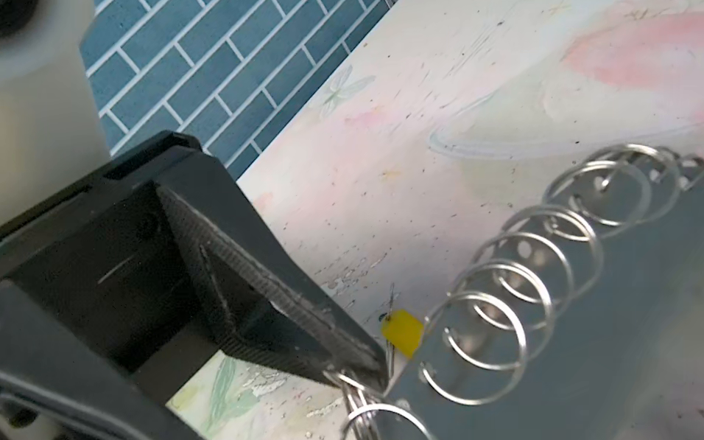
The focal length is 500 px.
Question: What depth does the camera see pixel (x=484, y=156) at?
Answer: 41.4 cm.

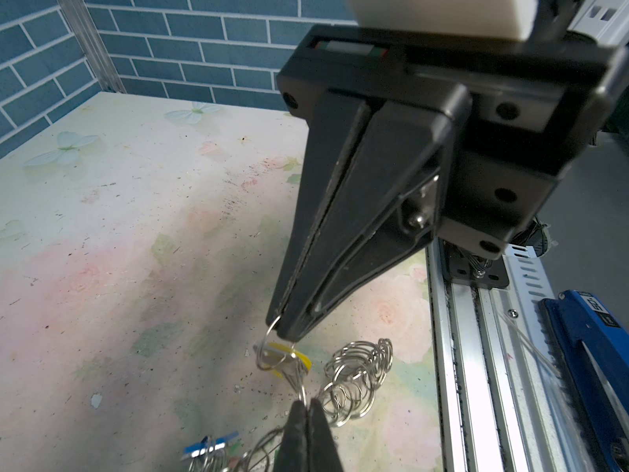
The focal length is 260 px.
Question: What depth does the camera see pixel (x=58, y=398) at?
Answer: 22.1 cm.

